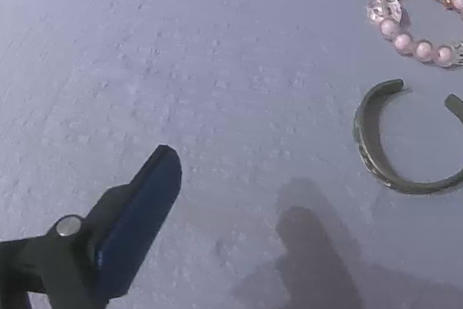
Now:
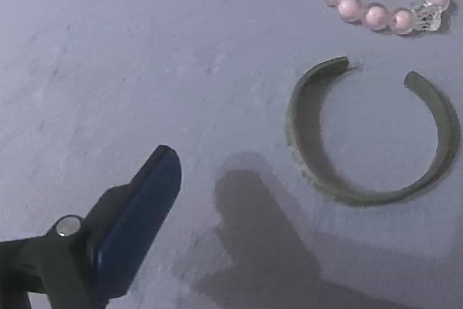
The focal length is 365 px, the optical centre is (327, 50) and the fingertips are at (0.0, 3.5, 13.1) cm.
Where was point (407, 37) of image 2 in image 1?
[447, 69]
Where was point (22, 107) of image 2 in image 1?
[114, 97]
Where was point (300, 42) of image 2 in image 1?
[363, 66]
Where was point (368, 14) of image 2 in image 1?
[418, 48]
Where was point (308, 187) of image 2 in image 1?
[370, 177]
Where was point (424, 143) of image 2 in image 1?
[458, 151]
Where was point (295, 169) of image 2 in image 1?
[360, 163]
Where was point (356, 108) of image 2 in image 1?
[407, 120]
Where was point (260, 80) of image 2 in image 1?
[333, 93]
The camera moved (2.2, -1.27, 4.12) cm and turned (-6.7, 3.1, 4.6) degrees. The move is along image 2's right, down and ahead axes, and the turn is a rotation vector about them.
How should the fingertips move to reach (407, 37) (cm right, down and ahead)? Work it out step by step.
Same point in image 1: (447, 69)
Lens distortion: small
Without the rotation = (447, 69) rotated by (6.7, -3.1, -4.6) degrees = (425, 18)
Parallax in y = 18 - 37 = -19 px
Pixels from centre = 18 - 50 = -32 px
Depth = (focal length * move down - pixels from centre * move ahead) / parallax = (365 * (-1.27) - (-32) * 4.12) / (-19) = (-463.55 - (-131.84)) / (-19) = -331.71 / (-19) = 17.5 cm
Right of the camera = (x - centre x) * depth / focal length = (407 - 327) * 17.5 / 365 = 3.8 cm
Down from the camera = (y - centre y) * depth / focal length = (37 - 50) * 17.5 / 365 = -0.6 cm
From the fingertips = (right, down, depth) - fingertips = (3.8, -0.6, 17.5) - (0.0, 3.5, 13.1) = (3.8, -4.1, 4.4) cm
Between the fingers? no
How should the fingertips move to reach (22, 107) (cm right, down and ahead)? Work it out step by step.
Same point in image 1: (114, 97)
Lens distortion: too large to triangulate
Depth ~ 12.7 cm
Right of the camera ~ -14.7 cm
Down from the camera ~ 2.7 cm
From the fingertips = (right, down, depth) - fingertips = (-14.7, 2.7, 12.7) - (0.0, 3.5, 13.1) = (-14.7, -0.8, -0.4) cm
Between the fingers? no
